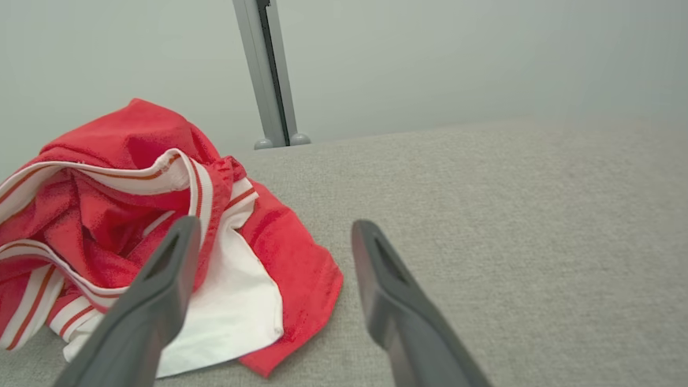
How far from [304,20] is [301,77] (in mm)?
92

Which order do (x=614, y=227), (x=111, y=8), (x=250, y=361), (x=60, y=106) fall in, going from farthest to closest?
(x=60, y=106) → (x=111, y=8) → (x=614, y=227) → (x=250, y=361)

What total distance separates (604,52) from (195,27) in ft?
2.137

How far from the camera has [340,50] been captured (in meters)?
0.651

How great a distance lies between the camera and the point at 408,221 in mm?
292

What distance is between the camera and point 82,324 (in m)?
0.206

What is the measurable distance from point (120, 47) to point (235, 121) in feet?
0.765

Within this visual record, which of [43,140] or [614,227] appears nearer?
[614,227]

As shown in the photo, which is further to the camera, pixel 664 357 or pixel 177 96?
pixel 177 96

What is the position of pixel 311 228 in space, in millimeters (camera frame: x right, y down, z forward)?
(-25, 26, 291)

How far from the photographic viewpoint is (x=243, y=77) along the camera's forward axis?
0.665 meters

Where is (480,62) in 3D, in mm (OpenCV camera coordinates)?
(216, -211, 668)

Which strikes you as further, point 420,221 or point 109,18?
point 109,18

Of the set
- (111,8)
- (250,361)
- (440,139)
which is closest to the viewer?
(250,361)

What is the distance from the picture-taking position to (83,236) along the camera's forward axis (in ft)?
0.642

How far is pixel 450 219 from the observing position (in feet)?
0.949

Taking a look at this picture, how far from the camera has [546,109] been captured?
715 millimetres

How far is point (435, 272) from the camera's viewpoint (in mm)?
248

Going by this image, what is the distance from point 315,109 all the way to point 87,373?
675mm

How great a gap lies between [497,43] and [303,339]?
0.608 meters

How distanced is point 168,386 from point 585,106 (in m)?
0.758

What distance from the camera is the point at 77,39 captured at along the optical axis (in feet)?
2.006

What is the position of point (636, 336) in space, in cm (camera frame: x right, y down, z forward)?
(14.4, 7.2, 20.8)
